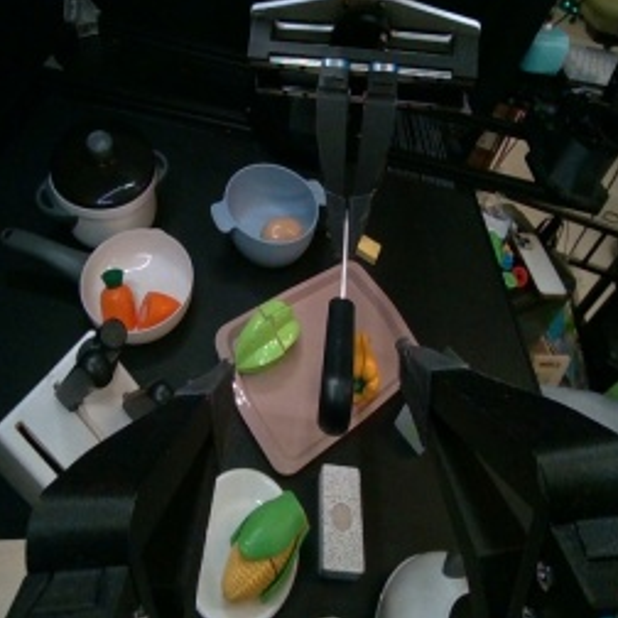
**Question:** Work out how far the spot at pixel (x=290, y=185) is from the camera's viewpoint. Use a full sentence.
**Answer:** In this image, the depth of the spot at pixel (x=290, y=185) is roughly 50.9 centimeters.

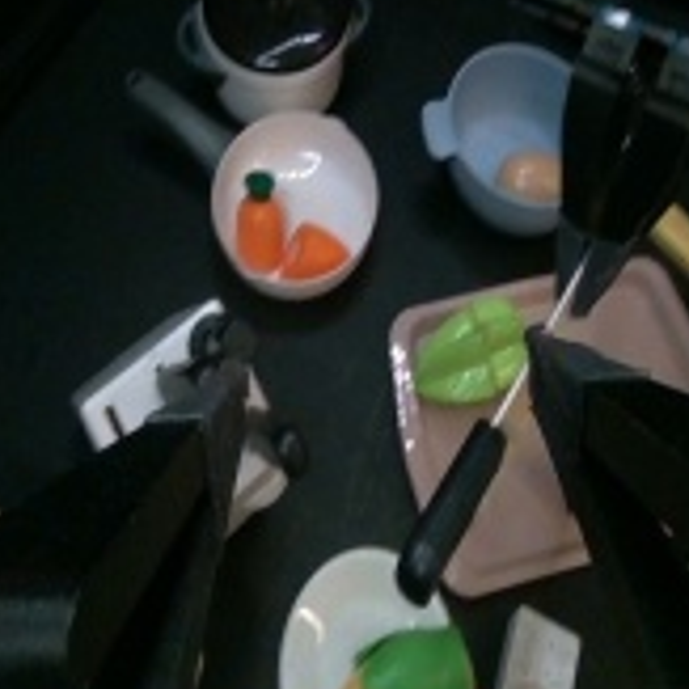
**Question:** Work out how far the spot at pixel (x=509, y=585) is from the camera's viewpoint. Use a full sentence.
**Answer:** In this image, the depth of the spot at pixel (x=509, y=585) is roughly 38.5 centimeters.

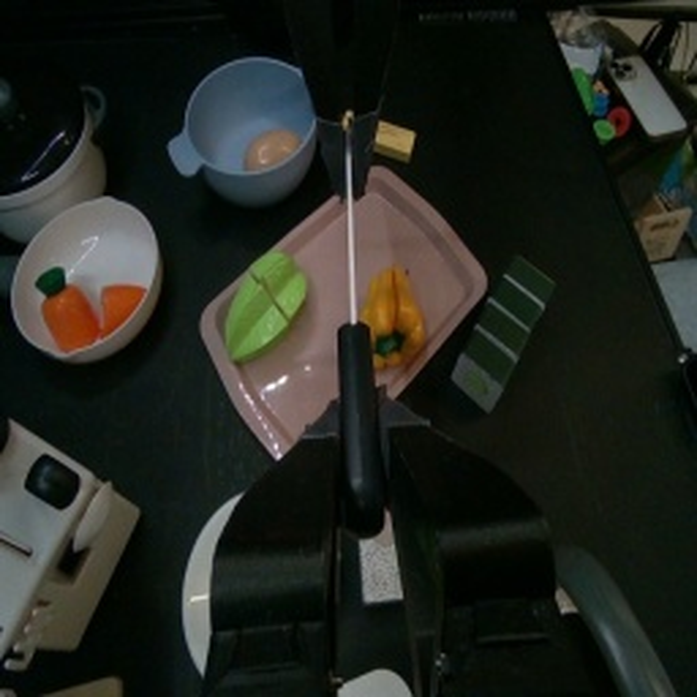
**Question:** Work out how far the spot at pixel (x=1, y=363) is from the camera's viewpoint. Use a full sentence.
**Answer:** In this image, the depth of the spot at pixel (x=1, y=363) is roughly 33.3 centimeters.

